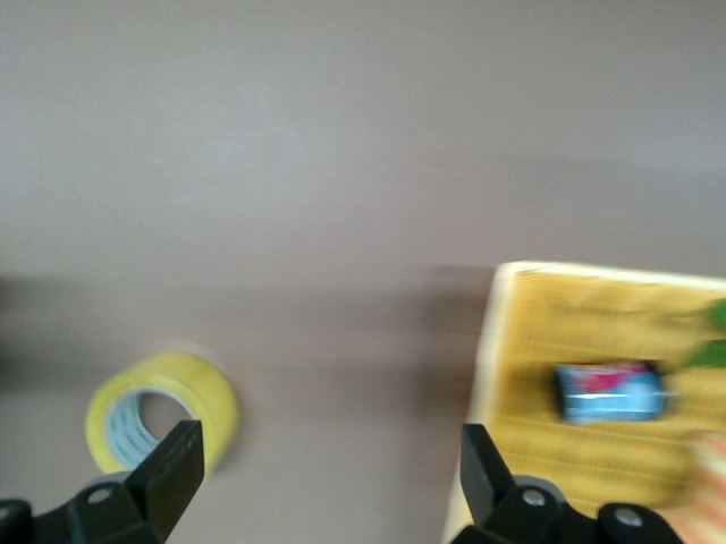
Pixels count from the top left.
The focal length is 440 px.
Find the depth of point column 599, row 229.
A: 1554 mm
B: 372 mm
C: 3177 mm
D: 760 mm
B
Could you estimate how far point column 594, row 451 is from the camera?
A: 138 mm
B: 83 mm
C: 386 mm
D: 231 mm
C
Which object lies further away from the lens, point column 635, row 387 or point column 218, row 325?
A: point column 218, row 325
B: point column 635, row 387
A
